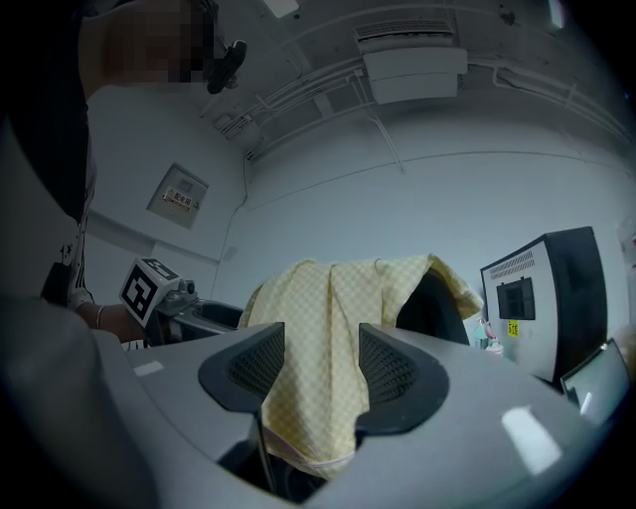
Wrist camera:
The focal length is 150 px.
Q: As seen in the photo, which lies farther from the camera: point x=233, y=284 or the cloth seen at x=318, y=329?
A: Of point x=233, y=284 and the cloth seen at x=318, y=329, the one farther from the camera is point x=233, y=284.
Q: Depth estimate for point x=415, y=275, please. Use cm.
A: Seen from the camera, point x=415, y=275 lies at a depth of 10.5 centimetres.
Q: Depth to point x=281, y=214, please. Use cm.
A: Point x=281, y=214 sits 135.9 centimetres from the camera.
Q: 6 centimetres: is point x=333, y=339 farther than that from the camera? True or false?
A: true
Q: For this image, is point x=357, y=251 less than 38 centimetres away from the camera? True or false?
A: false
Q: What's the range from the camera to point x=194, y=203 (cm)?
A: The camera sees point x=194, y=203 at a depth of 122.4 centimetres.
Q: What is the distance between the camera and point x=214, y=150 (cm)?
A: The estimated depth of point x=214, y=150 from the camera is 138.0 centimetres.
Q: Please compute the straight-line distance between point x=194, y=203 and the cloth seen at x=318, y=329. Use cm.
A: The distance separating point x=194, y=203 and the cloth seen at x=318, y=329 is roughly 177.6 centimetres.
